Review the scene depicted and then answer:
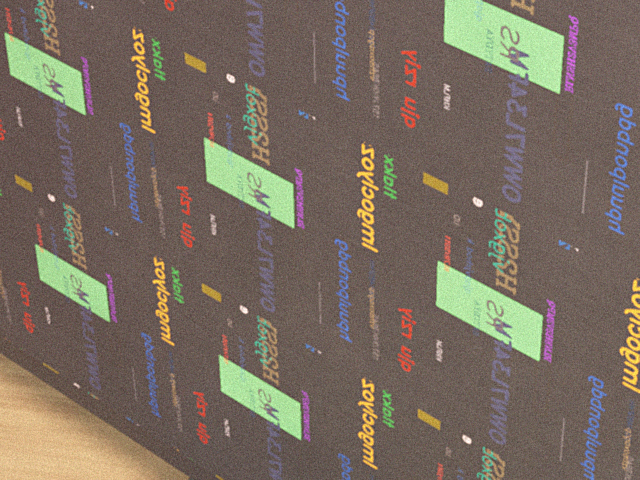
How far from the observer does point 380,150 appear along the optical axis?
54.2 cm

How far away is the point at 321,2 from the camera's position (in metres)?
0.527

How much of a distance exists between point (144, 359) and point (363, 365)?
0.118 meters

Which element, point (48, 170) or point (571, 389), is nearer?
point (571, 389)

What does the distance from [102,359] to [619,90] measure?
0.298 m

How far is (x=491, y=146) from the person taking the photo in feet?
1.673

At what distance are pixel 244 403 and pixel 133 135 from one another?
0.338ft

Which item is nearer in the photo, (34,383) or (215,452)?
(215,452)

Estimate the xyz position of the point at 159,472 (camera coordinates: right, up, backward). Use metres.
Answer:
(-0.070, -0.101, -0.838)

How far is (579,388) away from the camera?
0.536m

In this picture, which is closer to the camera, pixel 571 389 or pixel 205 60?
pixel 571 389

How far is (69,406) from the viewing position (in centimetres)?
87.1

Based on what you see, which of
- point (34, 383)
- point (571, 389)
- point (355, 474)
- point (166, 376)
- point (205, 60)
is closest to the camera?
point (571, 389)

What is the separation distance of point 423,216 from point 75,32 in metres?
0.142

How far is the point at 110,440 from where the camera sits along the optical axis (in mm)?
854

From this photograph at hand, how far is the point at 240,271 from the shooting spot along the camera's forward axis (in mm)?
621

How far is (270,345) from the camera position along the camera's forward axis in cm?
63.1

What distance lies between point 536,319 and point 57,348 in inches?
10.03

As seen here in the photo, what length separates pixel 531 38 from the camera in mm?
480

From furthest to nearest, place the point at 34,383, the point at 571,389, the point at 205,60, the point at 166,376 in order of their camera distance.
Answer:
the point at 34,383, the point at 166,376, the point at 205,60, the point at 571,389

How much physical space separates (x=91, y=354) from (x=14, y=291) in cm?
4.2

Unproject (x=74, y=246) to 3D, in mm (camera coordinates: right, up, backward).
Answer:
(-87, -2, -684)

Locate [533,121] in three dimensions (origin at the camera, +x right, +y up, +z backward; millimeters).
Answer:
(55, 30, -494)
